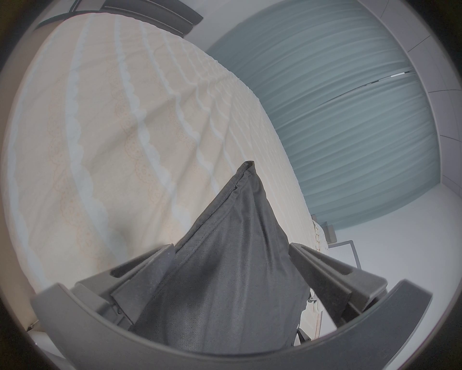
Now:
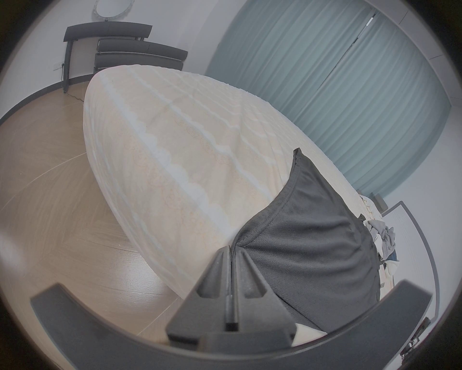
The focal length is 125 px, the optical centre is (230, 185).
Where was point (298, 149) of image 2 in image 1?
[252, 163]
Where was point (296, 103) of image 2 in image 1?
[287, 112]
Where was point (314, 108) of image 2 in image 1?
[303, 124]
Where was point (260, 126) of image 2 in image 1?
[206, 119]
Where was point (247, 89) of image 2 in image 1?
[245, 78]
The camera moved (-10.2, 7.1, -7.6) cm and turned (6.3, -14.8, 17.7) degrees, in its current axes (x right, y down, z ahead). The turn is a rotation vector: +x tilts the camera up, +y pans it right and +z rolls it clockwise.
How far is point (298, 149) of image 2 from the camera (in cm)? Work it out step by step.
Same point in image 1: (252, 163)
Lens distortion: too large to triangulate
Estimated depth ≈ 35.2 cm
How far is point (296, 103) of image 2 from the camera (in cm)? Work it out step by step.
Same point in image 1: (287, 112)
Lens distortion: too large to triangulate
Estimated depth ≈ 125.1 cm
